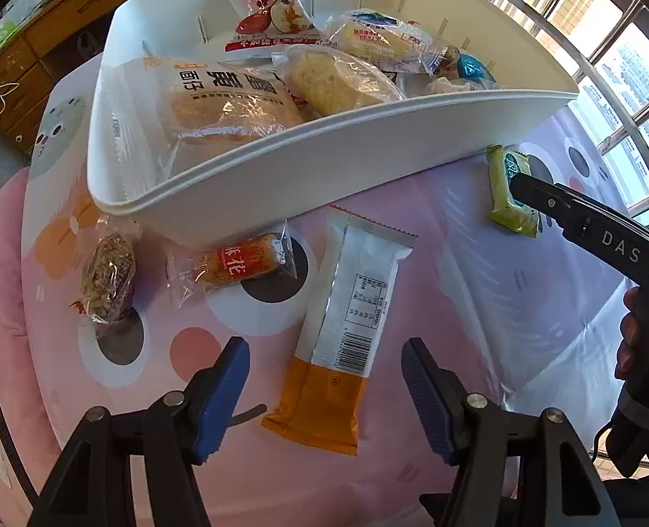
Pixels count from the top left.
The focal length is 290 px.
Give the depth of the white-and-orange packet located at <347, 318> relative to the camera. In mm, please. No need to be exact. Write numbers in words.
One hundred forty-six millimetres.
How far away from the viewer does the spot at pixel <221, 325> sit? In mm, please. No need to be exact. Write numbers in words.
One hundred fifty-eight millimetres.
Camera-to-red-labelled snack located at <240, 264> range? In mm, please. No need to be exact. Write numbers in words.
One hundred forty-eight millimetres.
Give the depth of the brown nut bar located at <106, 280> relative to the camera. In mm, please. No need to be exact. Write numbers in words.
One hundred thirty-three millimetres.
